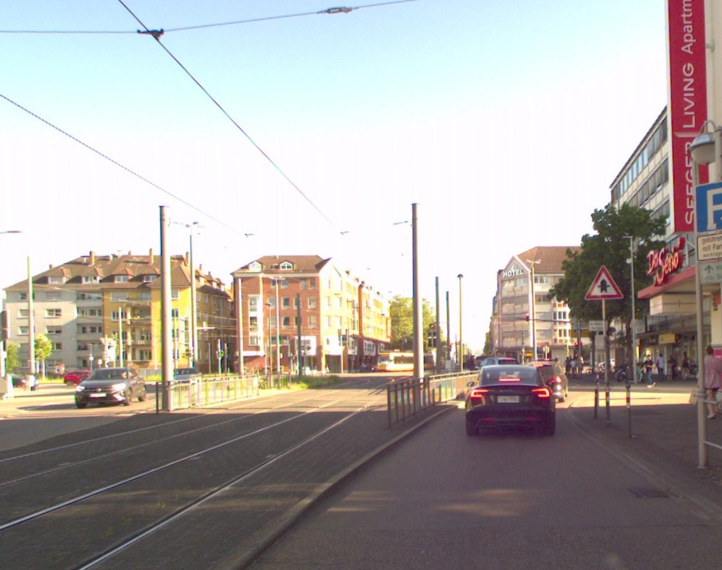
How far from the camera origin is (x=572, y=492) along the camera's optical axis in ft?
20.5

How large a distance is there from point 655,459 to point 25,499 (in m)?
7.81

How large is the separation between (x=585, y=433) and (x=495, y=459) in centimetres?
342

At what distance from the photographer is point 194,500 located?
669cm

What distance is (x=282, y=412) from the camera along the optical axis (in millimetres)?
17693

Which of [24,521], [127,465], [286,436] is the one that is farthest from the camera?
[286,436]

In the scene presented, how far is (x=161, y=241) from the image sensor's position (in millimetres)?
20595

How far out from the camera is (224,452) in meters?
10.3

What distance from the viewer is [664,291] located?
15878mm

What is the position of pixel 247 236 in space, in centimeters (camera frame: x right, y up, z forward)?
(-339, 144, 2041)

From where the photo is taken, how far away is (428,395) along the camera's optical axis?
17.1m

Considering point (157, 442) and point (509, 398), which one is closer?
point (509, 398)

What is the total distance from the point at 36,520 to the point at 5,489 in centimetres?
201

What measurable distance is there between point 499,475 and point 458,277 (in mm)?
15513

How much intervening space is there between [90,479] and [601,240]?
3273 cm

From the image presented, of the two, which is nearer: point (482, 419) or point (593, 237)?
point (482, 419)

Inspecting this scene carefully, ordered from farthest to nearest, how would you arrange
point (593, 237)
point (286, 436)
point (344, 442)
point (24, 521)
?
point (593, 237), point (286, 436), point (344, 442), point (24, 521)

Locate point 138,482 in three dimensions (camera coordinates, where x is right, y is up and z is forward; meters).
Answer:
(-2.76, -2.53, 8.06)

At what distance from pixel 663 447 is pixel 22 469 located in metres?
9.76

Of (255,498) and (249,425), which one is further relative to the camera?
(249,425)

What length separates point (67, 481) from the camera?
826 centimetres

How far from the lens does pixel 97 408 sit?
24.6m

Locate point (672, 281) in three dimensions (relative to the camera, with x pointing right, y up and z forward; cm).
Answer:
(796, 15, 1400)
